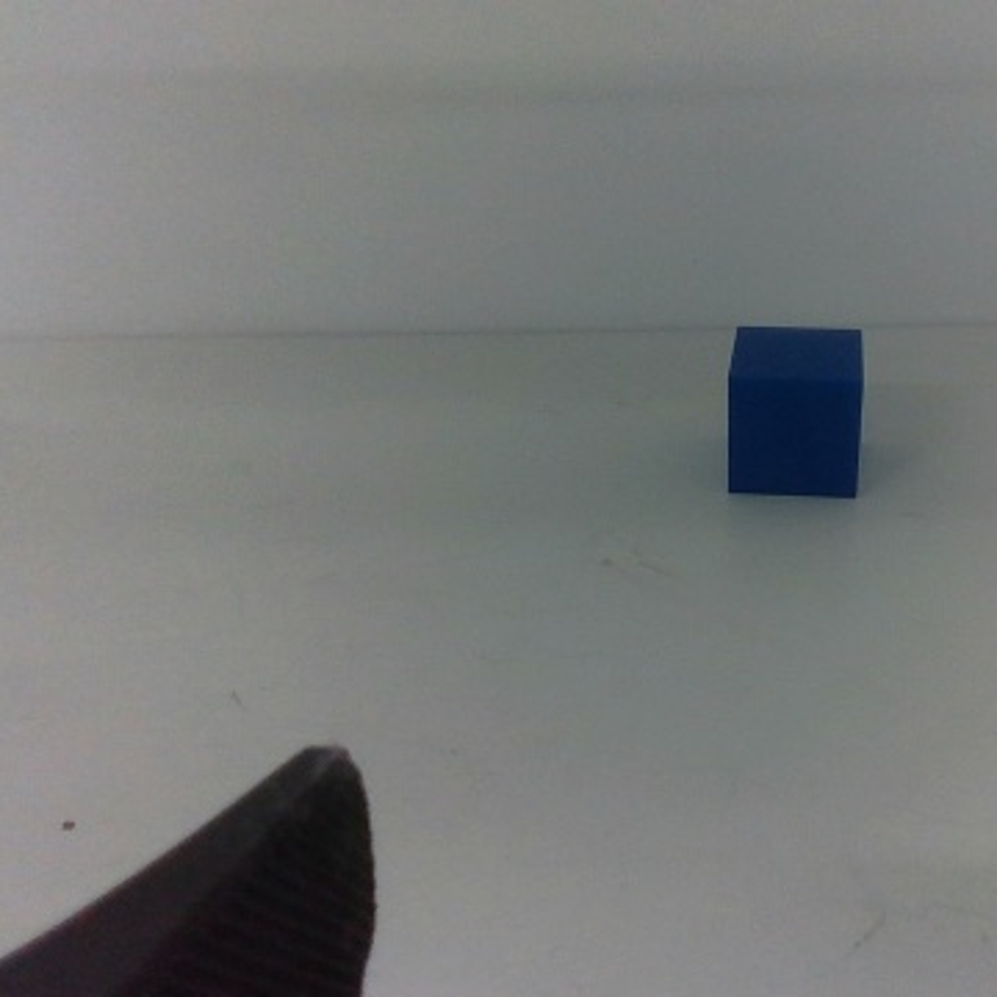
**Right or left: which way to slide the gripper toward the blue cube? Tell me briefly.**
Right, as far as I can tell.

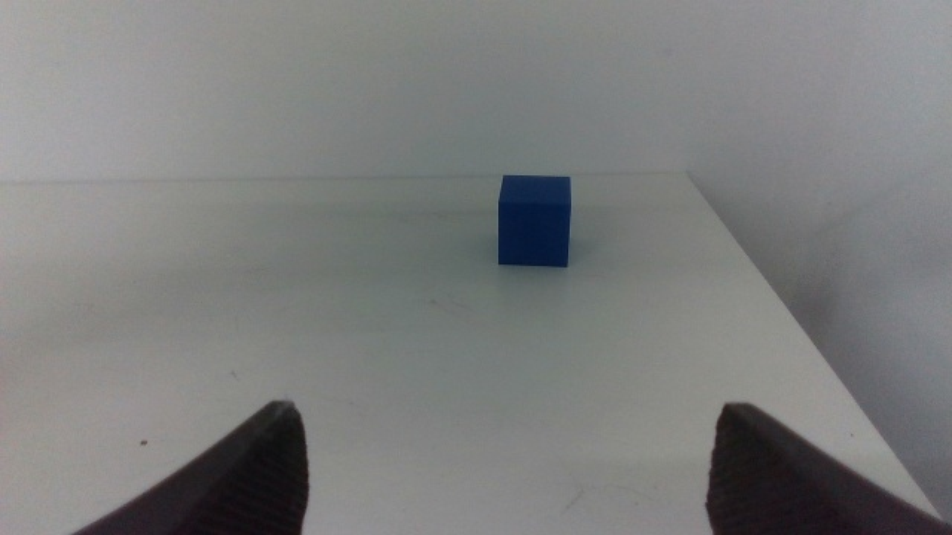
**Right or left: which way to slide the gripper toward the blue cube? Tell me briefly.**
Right, as far as I can tell.

